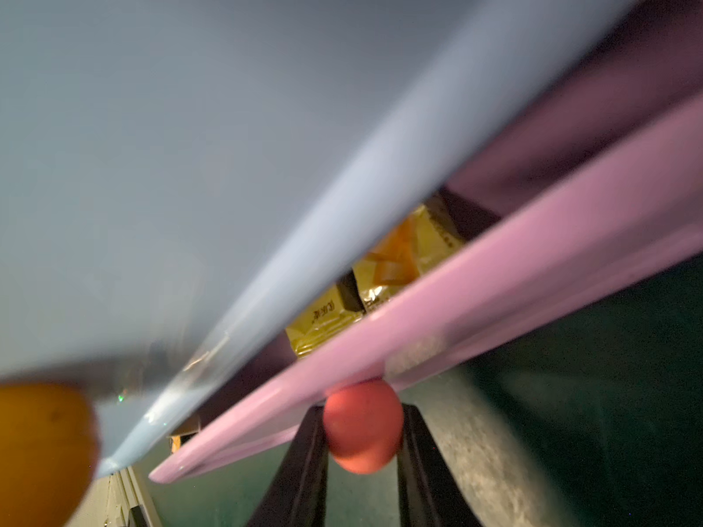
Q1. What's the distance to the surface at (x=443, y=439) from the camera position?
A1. 4.6 in

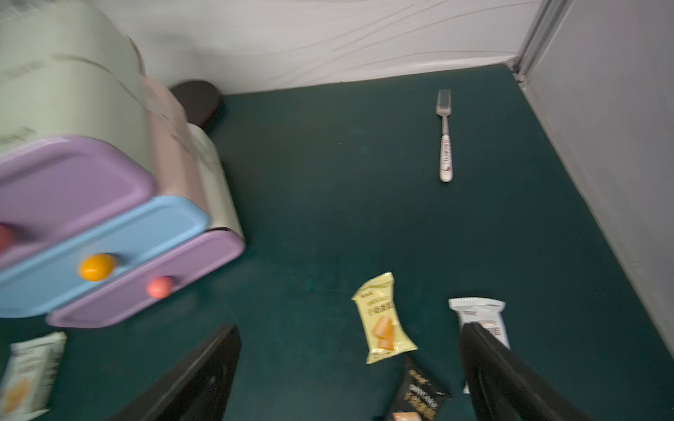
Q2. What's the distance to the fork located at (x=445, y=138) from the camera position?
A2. 15.8 in

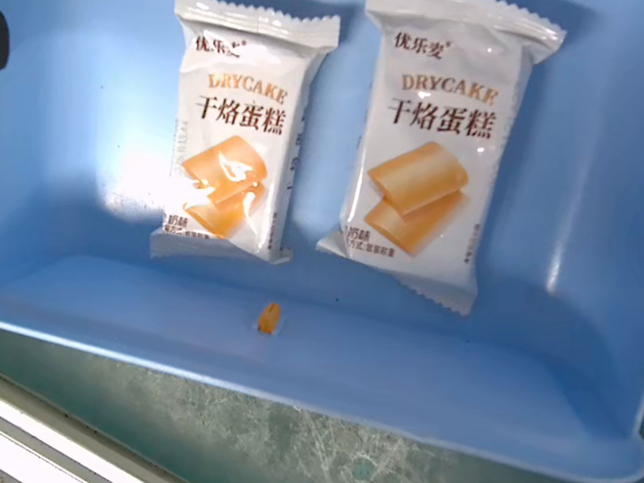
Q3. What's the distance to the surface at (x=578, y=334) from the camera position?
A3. 8.2 in

